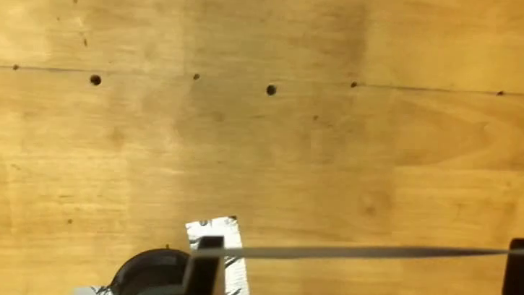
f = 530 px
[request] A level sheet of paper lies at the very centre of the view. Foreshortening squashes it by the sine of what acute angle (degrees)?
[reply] 82°
